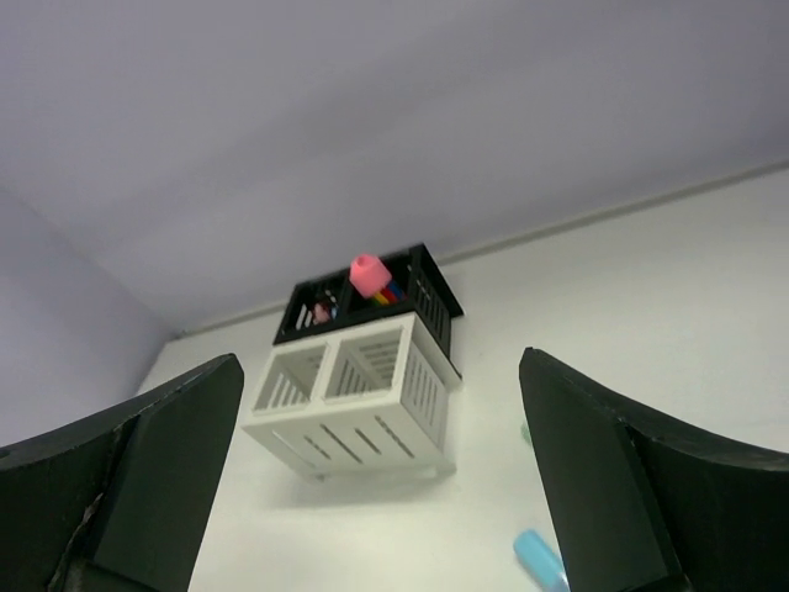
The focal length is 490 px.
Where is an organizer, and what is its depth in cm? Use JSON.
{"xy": [351, 400], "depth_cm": 44.2}
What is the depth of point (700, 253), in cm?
53.4
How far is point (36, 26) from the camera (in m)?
0.620
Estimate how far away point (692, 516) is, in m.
0.063
